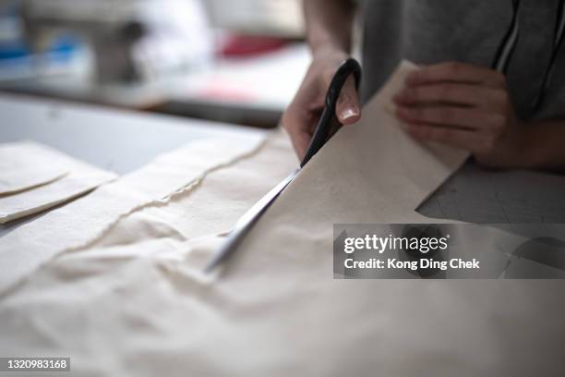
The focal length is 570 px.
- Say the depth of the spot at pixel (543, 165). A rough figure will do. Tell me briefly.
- About 54 cm from the camera.
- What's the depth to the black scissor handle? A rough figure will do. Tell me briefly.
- It's roughly 47 cm from the lens.
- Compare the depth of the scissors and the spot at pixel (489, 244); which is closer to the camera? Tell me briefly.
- The spot at pixel (489, 244), by the look of it.
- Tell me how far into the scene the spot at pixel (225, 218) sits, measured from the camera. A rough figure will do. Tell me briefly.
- Around 44 cm.
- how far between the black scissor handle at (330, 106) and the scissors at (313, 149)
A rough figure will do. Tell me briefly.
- Looks like 4 cm.
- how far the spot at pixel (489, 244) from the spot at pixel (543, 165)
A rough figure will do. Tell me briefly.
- Around 18 cm, point to point.
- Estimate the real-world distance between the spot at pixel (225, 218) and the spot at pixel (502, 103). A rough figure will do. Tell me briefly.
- Around 27 cm, point to point.
